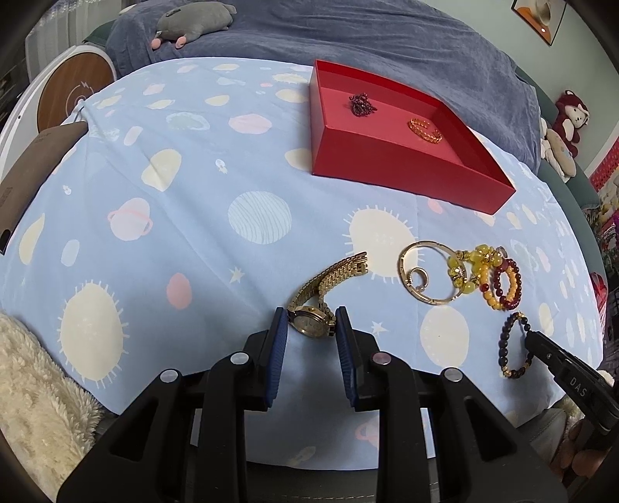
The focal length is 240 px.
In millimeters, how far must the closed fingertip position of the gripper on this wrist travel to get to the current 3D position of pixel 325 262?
39

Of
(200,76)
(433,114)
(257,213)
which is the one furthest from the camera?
(433,114)

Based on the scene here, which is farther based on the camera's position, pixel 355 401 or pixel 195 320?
pixel 195 320

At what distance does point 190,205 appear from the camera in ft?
0.516

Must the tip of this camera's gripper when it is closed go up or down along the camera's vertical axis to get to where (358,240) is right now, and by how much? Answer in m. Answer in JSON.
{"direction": "up", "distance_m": 0.043}

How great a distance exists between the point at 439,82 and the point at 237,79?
42.96 inches

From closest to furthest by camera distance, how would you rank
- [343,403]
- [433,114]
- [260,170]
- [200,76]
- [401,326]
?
[343,403], [401,326], [260,170], [200,76], [433,114]

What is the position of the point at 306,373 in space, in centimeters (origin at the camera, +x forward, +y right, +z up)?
(11.7, -0.2, -6.6)

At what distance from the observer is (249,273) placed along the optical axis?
0.141 metres

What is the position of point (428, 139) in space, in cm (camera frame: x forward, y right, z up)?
(29.8, 17.7, 16.8)

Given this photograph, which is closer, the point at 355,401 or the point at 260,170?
the point at 355,401

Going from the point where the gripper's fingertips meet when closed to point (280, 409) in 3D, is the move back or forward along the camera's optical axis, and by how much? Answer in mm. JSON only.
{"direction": "back", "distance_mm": 27}

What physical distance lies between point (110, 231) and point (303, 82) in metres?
0.360

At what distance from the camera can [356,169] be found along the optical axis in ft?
0.628

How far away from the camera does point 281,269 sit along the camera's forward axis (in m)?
0.147

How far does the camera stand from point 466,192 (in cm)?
20.8

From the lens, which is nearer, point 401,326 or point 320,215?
point 401,326

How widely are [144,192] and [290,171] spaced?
125 millimetres

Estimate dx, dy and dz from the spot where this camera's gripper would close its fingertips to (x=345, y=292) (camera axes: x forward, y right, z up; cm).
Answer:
(1.7, 2.2, 0.9)

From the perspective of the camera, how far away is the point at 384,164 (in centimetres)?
18.5

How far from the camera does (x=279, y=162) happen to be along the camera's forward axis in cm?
20.0

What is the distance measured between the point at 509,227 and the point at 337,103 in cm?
30.0

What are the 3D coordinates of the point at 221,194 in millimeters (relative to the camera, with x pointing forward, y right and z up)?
(168, -67, 43)

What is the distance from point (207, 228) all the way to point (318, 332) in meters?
0.098

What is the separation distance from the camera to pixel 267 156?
201 mm

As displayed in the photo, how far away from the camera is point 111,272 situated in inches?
4.60

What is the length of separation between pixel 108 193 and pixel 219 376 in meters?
0.187
